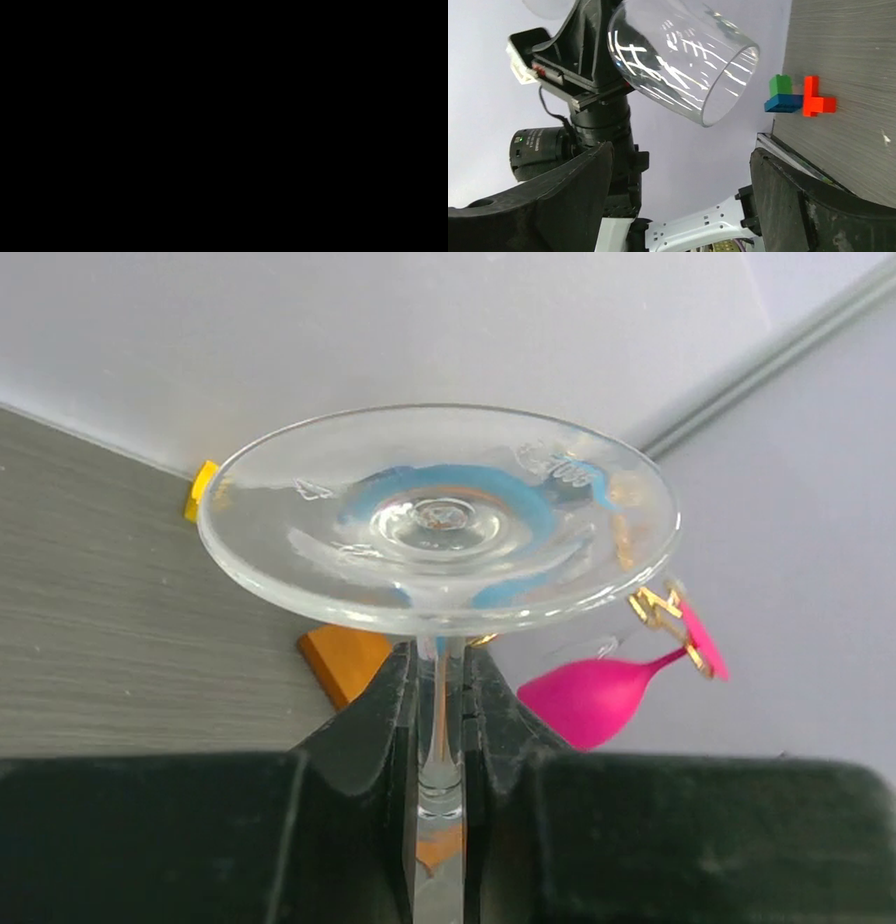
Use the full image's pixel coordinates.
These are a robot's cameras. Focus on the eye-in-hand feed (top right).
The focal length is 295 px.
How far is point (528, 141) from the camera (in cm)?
29.5
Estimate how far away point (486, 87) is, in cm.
65.9
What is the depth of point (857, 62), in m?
0.448
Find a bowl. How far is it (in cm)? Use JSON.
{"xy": [681, 57], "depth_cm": 16.4}
